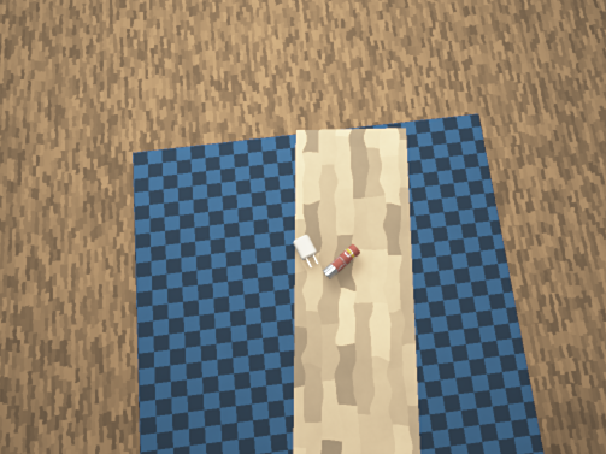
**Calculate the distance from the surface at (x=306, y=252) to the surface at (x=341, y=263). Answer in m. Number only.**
0.064

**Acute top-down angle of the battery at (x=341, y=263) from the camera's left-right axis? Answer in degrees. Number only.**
41

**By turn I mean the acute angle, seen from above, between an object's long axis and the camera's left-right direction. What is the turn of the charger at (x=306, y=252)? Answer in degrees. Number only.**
64

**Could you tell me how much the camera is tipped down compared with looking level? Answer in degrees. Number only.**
73

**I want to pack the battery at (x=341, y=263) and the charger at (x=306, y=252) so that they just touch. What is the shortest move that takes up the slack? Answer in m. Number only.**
0.014

